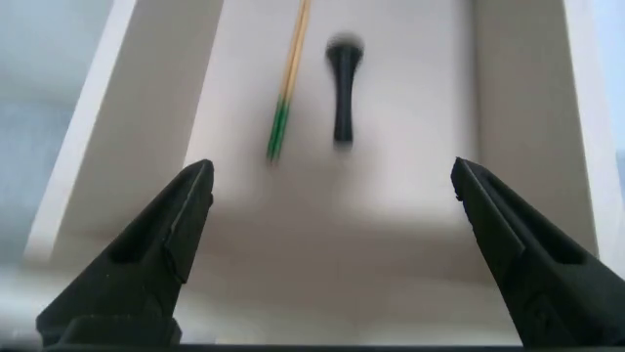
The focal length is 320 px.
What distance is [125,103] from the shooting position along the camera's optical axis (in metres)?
0.261

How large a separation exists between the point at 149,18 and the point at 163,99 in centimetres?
6.9

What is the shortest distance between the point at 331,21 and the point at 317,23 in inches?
0.57

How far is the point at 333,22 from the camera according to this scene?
1.021 ft

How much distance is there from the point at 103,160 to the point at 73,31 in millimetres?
300

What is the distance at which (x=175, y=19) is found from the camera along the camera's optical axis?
29.5 cm

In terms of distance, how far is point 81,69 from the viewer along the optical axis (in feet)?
1.675

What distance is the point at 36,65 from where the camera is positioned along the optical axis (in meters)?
0.521

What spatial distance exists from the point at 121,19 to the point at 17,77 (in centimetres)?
49.4

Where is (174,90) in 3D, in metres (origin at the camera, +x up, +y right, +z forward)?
(0.083, -0.133, 0.311)

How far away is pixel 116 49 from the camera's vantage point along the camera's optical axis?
0.247 meters

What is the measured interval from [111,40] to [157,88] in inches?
2.13

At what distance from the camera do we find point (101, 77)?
24.1 cm

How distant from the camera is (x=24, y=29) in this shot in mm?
436

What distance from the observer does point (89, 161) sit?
0.770 ft

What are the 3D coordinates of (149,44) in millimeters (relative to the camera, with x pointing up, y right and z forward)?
(114, -140, 278)

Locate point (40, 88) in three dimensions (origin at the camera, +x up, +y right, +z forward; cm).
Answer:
(16.2, -50.2, 59.1)
